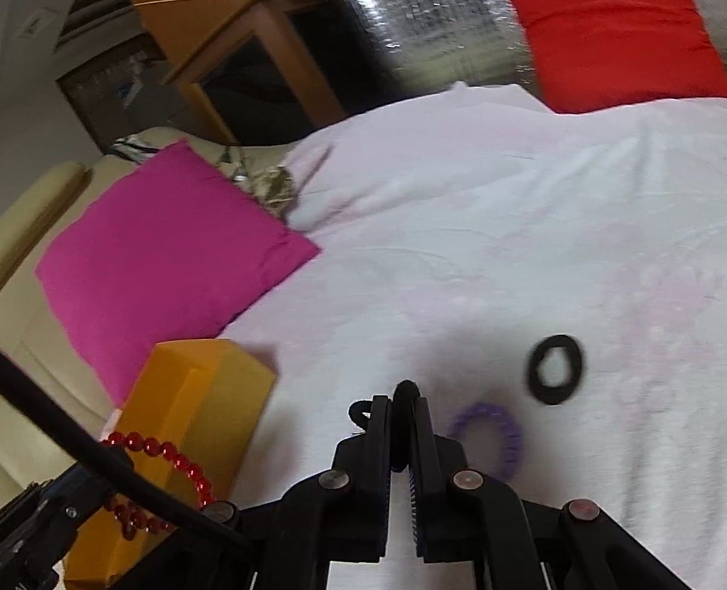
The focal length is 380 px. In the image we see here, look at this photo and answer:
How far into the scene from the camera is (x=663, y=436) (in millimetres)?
145

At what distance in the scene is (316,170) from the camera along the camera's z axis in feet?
1.949

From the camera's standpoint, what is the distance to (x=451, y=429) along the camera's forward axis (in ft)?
0.753

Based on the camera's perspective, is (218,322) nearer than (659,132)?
No

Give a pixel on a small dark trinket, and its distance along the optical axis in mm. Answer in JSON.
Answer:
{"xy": [403, 397], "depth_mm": 121}

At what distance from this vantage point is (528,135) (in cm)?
43.8

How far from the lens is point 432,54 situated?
79.6 centimetres

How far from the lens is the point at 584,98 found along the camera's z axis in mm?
501

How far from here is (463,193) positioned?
1.443 feet

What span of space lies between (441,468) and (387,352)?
0.222 m

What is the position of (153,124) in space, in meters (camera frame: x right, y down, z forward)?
(-2.460, -1.969, 3.517)

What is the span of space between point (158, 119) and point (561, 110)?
435.2 cm

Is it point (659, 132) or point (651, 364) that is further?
point (659, 132)

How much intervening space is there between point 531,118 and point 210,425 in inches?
21.06

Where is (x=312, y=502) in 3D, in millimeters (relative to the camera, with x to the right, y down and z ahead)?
(-12, 45, 72)

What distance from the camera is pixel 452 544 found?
0.209 ft

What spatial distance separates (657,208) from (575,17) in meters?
0.529

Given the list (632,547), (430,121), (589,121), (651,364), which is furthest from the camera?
(430,121)
